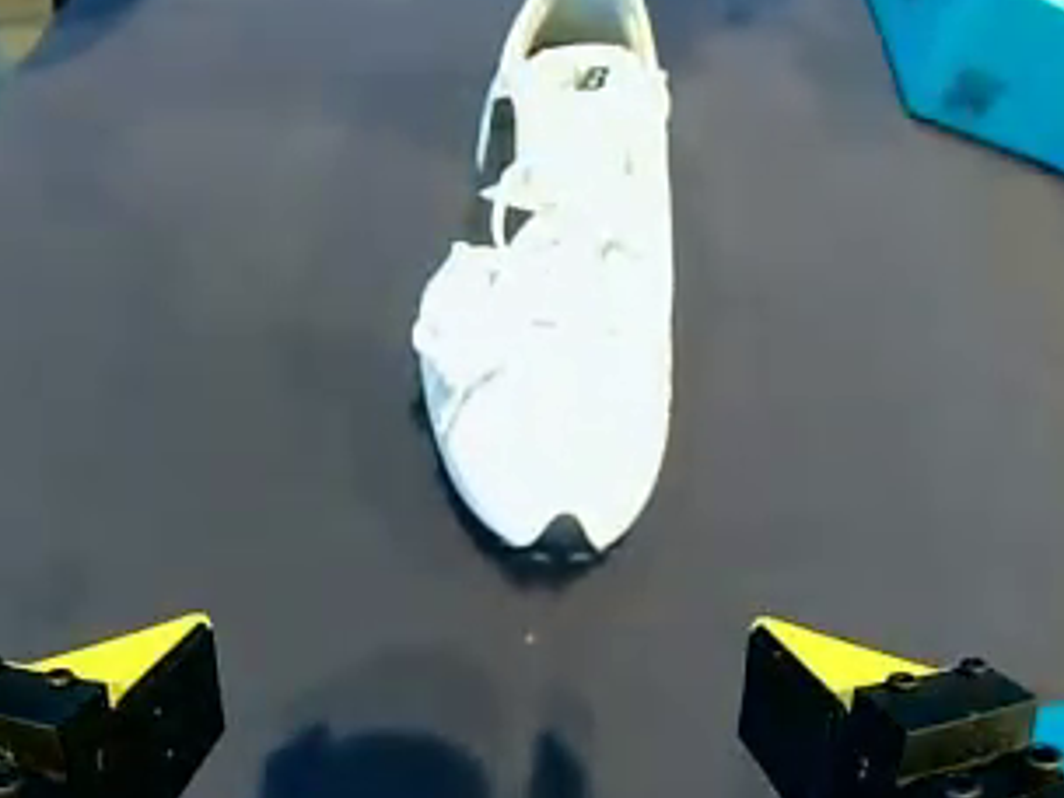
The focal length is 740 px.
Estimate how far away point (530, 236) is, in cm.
28.4
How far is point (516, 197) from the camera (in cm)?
29.1
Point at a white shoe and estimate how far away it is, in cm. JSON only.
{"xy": [540, 334], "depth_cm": 27.4}
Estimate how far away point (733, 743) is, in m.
0.28
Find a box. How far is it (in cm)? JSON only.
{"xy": [999, 64], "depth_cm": 39.0}
